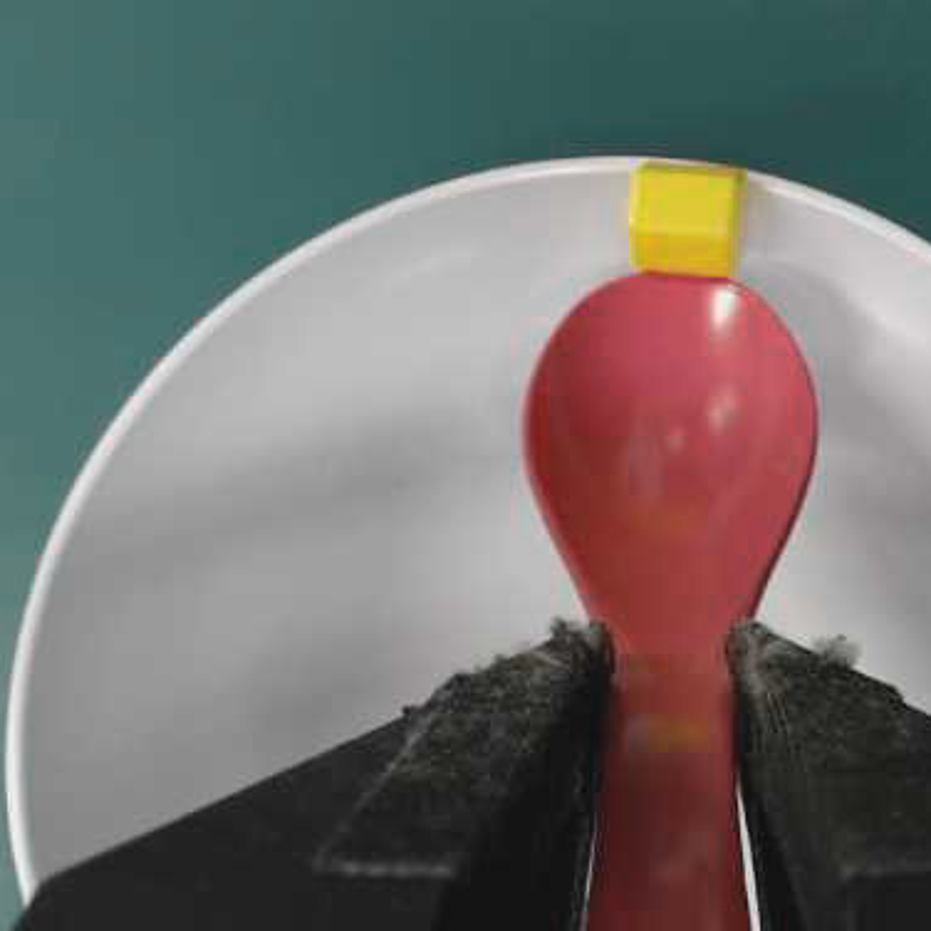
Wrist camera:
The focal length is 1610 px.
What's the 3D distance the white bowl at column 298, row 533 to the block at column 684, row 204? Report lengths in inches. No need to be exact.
3 inches.
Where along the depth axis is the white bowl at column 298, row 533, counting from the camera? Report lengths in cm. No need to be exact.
25 centimeters.
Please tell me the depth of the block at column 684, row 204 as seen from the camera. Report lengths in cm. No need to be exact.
21 centimeters.
